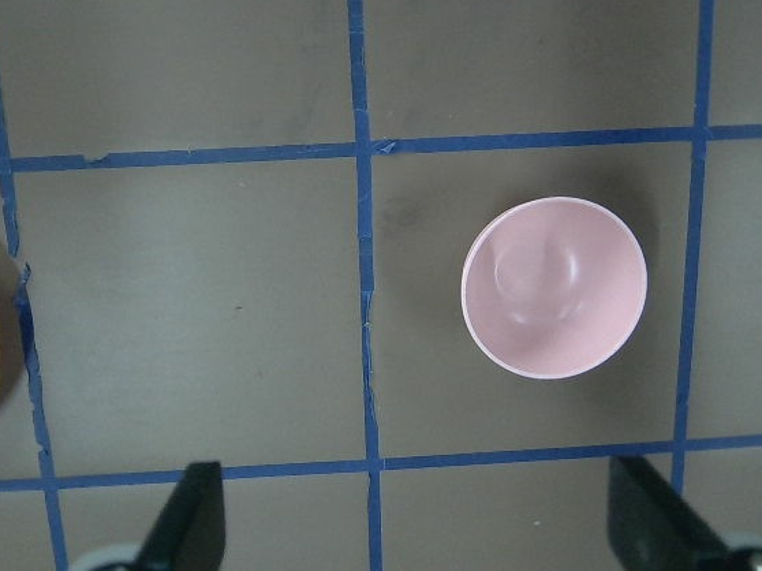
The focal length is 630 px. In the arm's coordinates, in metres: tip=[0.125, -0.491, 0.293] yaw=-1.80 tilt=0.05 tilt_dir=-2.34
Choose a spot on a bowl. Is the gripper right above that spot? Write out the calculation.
Bowl: at (555, 273)
Where the gripper would land: (368, 274)
Error right in the picture ≈ 0.133 m
Error up in the picture ≈ -0.003 m
Picture right, in the arm's axes = (cos(yaw), sin(yaw)) = (cos(-1.80), sin(-1.80)) = (-0.227, -0.974)
Picture up, in the arm's axes = (-sin(yaw), cos(yaw)) = (0.974, -0.227)
Move = error right · picture right + error up · picture up = 0.133 · (-0.227, -0.974) + (-0.003) · (0.974, -0.227) = (-0.033, -0.129) m
Target = tip + move = (0.125, -0.491) + (-0.033, -0.129) = (0.092, -0.620) m
Length of the move = √((-0.033)² + (-0.129)²) = 0.133 m
Lined up (within 0.02 m)? 0.133 ≥ 0.02, so no
